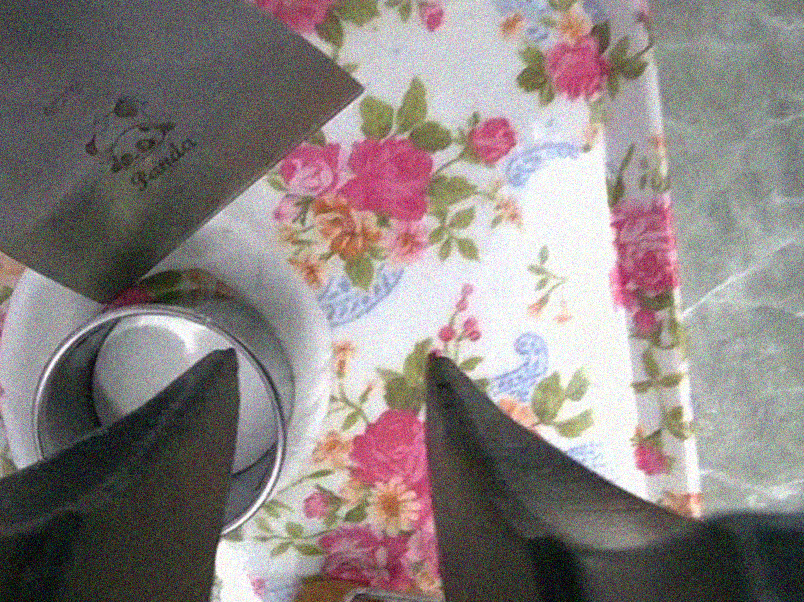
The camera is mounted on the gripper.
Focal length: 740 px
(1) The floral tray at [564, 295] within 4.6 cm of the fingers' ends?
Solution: No
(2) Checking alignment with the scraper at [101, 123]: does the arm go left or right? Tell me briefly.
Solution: The answer is left.
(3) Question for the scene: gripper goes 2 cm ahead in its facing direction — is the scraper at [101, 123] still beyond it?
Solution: Yes
